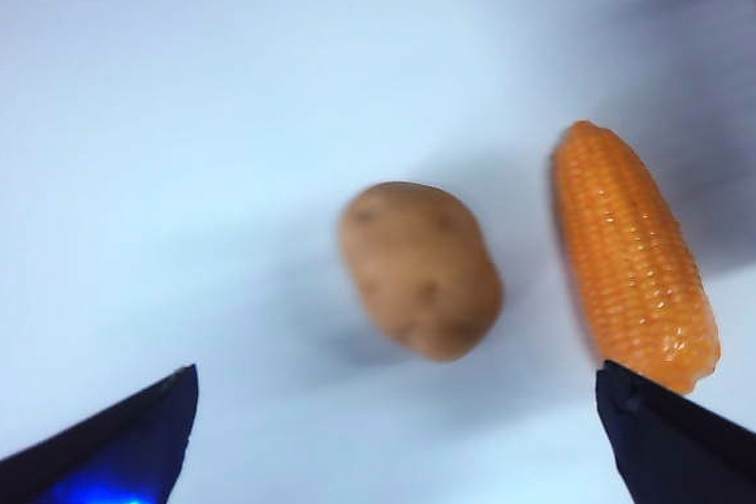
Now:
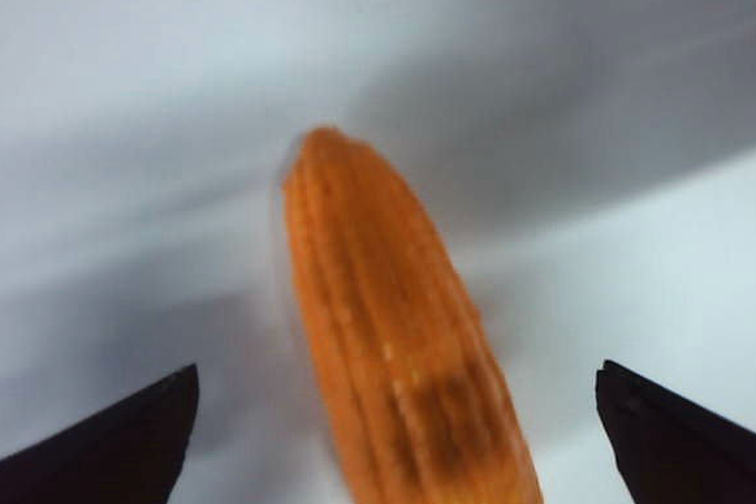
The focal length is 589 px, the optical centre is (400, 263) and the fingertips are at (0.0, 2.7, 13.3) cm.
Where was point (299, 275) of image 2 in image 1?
[566, 199]
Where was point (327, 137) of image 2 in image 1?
[585, 124]
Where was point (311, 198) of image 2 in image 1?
[579, 154]
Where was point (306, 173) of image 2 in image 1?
[576, 141]
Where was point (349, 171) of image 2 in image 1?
[601, 139]
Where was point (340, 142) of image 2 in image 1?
[593, 127]
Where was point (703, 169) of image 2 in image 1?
out of view
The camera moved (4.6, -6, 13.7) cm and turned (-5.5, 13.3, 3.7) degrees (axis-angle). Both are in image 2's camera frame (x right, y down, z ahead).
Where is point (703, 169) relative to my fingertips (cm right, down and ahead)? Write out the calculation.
Match in image 1: out of view, so can't triangulate
Estimated depth ≈ 21.8 cm
Right of the camera = (x - centre x) * depth / focal length = (703 - 400) * 21.8 / 589 = 11.2 cm
Down from the camera = (y - centre y) * depth / focal length = (169 - 263) * 21.8 / 589 = -3.5 cm
From the fingertips = (right, down, depth) - fingertips = (11.2, -3.5, 21.8) - (0.0, 2.7, 13.3) = (11.2, -6.2, 8.5) cm
Would the fingertips close on that exact spot? no
